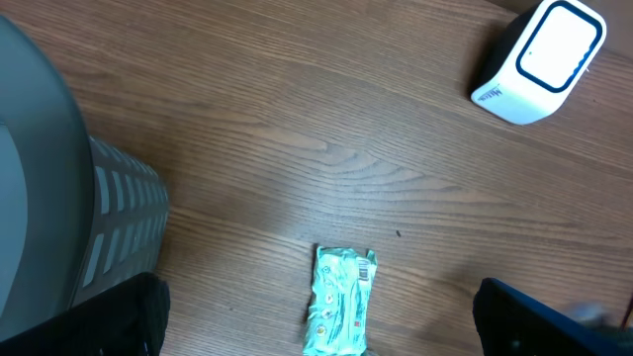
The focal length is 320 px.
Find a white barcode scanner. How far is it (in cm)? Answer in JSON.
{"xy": [548, 45], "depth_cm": 35.8}
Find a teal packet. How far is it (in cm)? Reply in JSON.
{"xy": [343, 270], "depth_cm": 37.1}
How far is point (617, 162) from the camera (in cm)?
46.3
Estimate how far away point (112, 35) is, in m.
0.363
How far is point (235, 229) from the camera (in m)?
0.377
